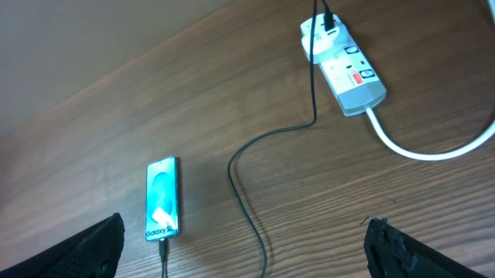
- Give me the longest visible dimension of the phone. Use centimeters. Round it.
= 14
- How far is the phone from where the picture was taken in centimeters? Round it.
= 47
